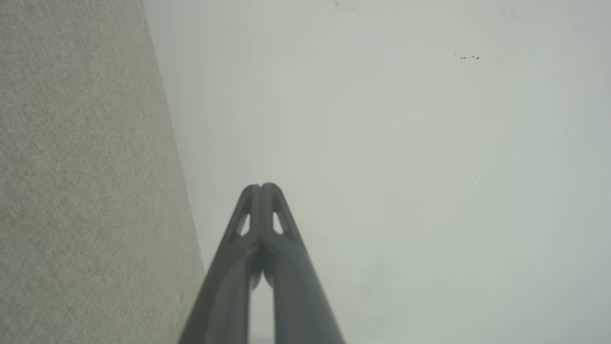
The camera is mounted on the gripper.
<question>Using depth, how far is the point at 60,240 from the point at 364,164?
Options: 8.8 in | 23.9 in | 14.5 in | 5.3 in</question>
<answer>23.9 in</answer>
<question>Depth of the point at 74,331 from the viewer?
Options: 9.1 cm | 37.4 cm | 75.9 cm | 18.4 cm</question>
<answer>18.4 cm</answer>
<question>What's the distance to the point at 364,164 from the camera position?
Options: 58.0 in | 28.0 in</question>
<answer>28.0 in</answer>
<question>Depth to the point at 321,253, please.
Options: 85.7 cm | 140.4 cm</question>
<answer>85.7 cm</answer>
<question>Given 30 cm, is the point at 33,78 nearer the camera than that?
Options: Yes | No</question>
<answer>Yes</answer>
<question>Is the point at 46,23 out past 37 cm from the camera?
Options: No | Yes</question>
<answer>No</answer>
